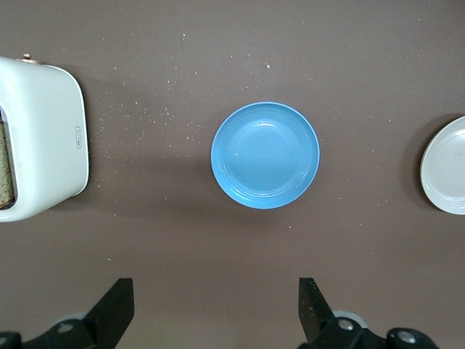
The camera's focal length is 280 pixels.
- camera to the blue plate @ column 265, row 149 distance pls
Give it in metres. Return JSON.
- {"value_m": 0.528}
- To line the hand up with the blue plate, how far left or right, and how far up or down, in metres? Return JSON. Use signs: + is left and down.
- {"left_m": -0.067, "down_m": -0.083}
- lateral/vertical alignment correction for the bread slice
Give it in metres. Return JSON. Positive means left and down.
- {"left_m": 0.296, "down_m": -0.021}
